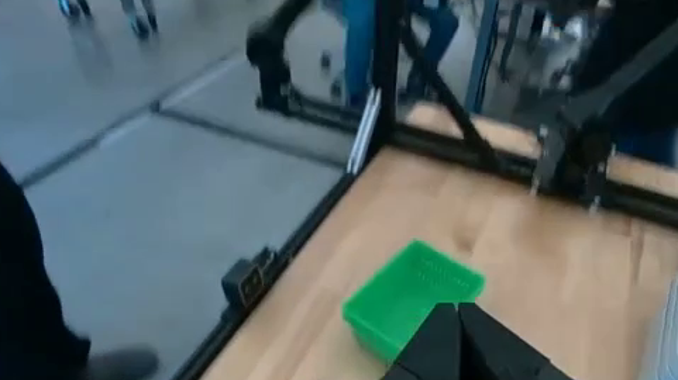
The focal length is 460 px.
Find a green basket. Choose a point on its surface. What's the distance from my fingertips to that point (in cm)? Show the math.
Where the fingertips would meet: pixel (450, 323), depth: about 10.9 cm
Green basket: pixel (422, 280), depth: about 63.9 cm
Forward = object depth - fingertip depth = 63.9 - 10.9 = 53.0 cm
Right of the fingertips: about 1.2 cm
Down from the fingertips: about 3.1 cm
Straight-line distance = sqrt(forward^2 + right^2 + down^2) = sqrt(53.0^2 + 1.2^2 + 3.1^2) = 53.1 cm
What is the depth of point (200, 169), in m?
2.03
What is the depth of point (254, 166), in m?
2.08
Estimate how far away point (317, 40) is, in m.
2.77
